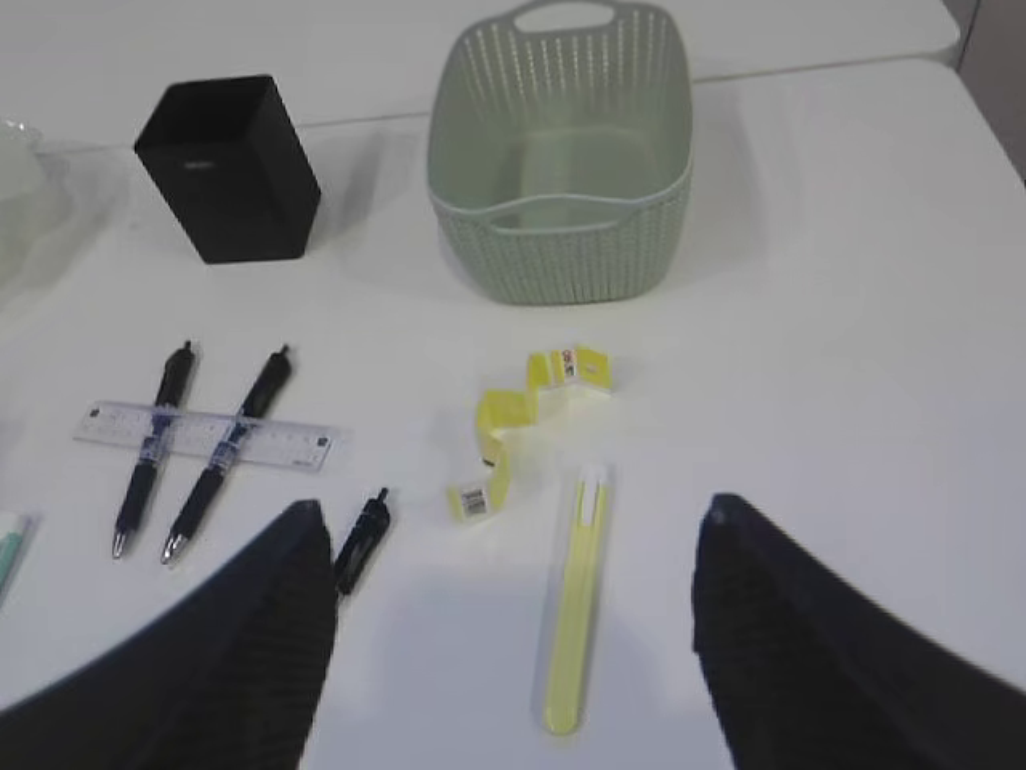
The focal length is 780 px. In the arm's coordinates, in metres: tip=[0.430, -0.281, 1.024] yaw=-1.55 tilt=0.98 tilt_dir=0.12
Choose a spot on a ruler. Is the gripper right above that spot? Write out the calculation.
Ruler: pixel (286, 445)
Where the gripper would land: (587, 720)
Error right in the image ≈ -0.160 m
Error up in the image ≈ 0.147 m
Image right, in the arm's axes = (cos(yaw), sin(yaw)) = (cos(-1.55), sin(-1.55)) = (0.021, -1.000)
Image up, in the arm's axes = (-sin(yaw), cos(yaw)) = (1.000, 0.021)
Move = error right · image right + error up · image up = -0.160 · (0.021, -1.000) + 0.147 · (1.000, 0.021) = (0.144, 0.163) m
Goal = tip + move = (0.430, -0.281) + (0.144, 0.163) = (0.574, -0.118) m
Length of the move = √(0.144² + 0.163²) = 0.217 m
Lined up (within 0.02 m)? 0.217 ≥ 0.02, so no
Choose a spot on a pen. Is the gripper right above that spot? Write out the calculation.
Pen: pixel (276, 372)
Where the gripper would land: (587, 720)
Error right in the image ≈ -0.176 m
Error up in the image ≈ 0.200 m
Image right, in the arm's axes = (cos(yaw), sin(yaw)) = (cos(-1.55), sin(-1.55)) = (0.021, -1.000)
Image up, in the arm's axes = (-sin(yaw), cos(yaw)) = (1.000, 0.021)
Move = error right · image right + error up · image up = -0.176 · (0.021, -1.000) + 0.200 · (1.000, 0.021) = (0.196, 0.180) m
Goal = tip + move = (0.430, -0.281) + (0.196, 0.180) = (0.626, -0.101) m
Length of the move = √(0.196² + 0.180²) = 0.266 m
Lined up (within 0.02 m)? 0.266 ≥ 0.02, so no
